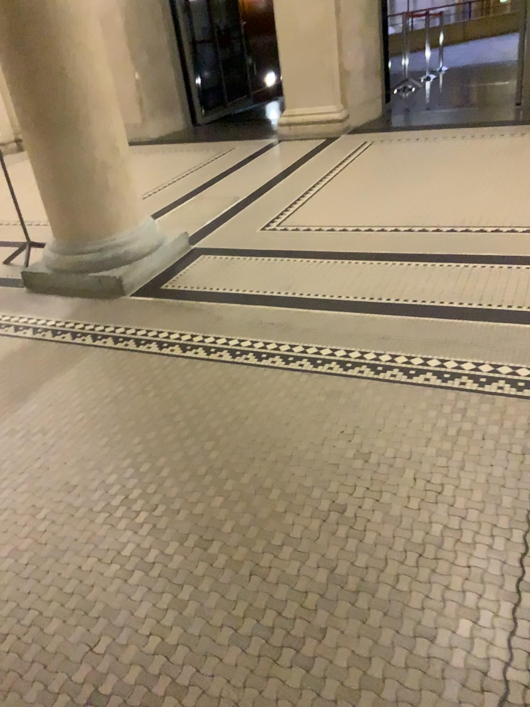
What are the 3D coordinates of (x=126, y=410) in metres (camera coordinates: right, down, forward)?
(-0.53, 0.22, 2.37)

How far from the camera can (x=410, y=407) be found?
2.15 meters

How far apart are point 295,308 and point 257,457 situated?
1091mm

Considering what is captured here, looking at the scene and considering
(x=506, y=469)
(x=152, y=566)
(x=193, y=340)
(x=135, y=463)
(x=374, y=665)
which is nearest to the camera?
(x=374, y=665)

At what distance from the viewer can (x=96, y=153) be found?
127 inches

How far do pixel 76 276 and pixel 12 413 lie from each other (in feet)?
4.04

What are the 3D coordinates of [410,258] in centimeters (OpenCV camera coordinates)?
(76, -50, 326)

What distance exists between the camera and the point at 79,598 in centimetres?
163

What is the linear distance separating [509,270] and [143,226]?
202 centimetres

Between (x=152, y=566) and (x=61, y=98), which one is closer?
(x=152, y=566)

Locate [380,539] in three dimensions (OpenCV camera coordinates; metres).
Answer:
(0.31, 0.49, 1.66)

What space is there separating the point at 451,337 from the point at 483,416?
1.82 feet

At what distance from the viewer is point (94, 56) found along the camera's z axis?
307 centimetres

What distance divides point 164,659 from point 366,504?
677 mm

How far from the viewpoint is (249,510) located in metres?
1.83

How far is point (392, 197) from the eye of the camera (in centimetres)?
420

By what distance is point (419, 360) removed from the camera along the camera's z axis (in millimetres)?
2411

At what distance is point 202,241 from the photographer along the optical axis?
153 inches

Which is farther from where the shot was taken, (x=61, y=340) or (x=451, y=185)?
(x=451, y=185)

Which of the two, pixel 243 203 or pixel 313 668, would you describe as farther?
pixel 243 203

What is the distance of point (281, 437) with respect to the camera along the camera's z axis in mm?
2105

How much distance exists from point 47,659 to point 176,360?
1376 millimetres

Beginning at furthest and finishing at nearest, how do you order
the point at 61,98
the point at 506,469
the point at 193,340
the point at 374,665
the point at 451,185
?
the point at 451,185 > the point at 61,98 > the point at 193,340 > the point at 506,469 > the point at 374,665
